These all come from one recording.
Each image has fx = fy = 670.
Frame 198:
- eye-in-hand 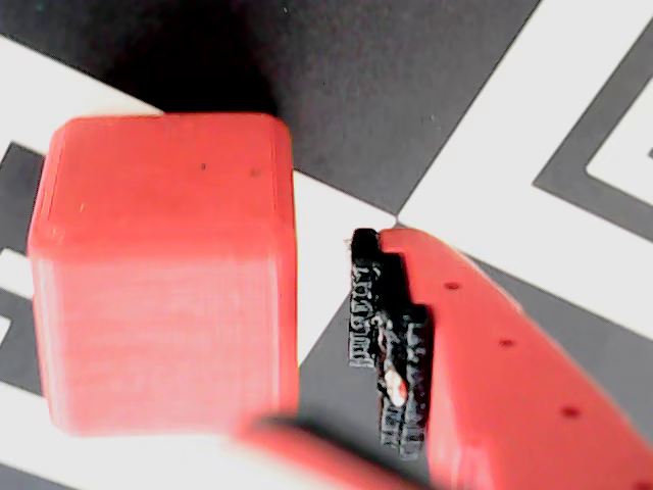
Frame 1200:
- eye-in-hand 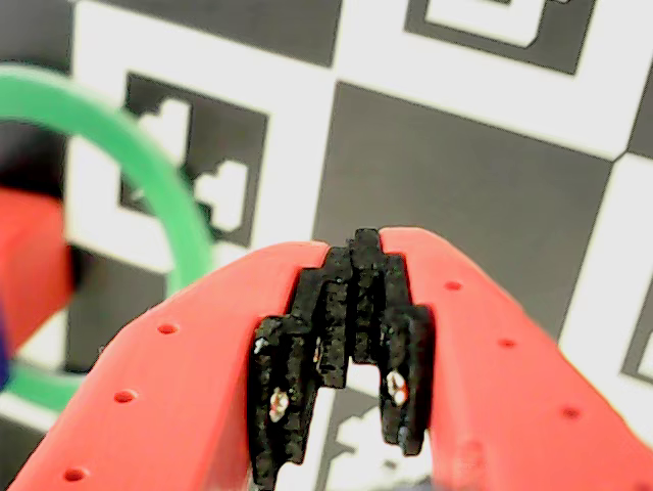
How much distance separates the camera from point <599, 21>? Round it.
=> 6 inches
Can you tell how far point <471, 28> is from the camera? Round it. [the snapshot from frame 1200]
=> 6 inches
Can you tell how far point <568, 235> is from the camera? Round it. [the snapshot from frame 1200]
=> 6 inches
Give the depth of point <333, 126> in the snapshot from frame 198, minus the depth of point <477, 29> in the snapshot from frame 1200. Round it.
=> -3 inches
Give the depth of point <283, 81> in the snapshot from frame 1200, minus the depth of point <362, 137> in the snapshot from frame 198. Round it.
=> 4 inches
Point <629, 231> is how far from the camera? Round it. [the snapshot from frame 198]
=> 3 inches
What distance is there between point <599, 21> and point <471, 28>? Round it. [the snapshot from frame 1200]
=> 1 inch
